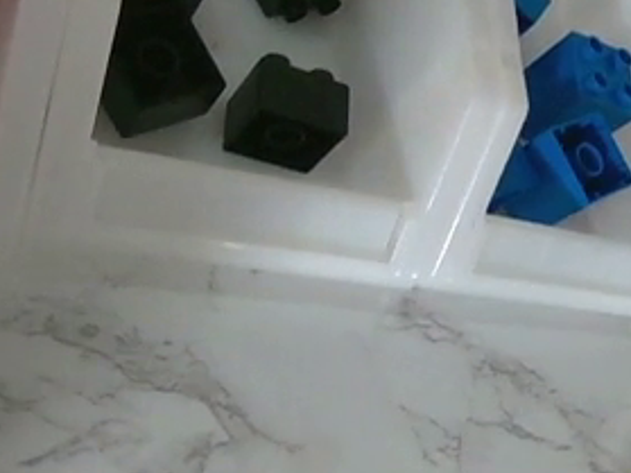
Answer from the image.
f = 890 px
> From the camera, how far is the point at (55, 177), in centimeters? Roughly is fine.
Around 23 cm.
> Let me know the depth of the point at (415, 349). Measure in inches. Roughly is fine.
Around 12 in.
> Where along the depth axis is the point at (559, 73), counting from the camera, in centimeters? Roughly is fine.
Around 36 cm.
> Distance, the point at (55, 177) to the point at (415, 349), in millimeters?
Around 141 mm.
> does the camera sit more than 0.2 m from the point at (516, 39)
Yes.
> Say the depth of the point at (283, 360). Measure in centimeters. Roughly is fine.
Around 29 cm.
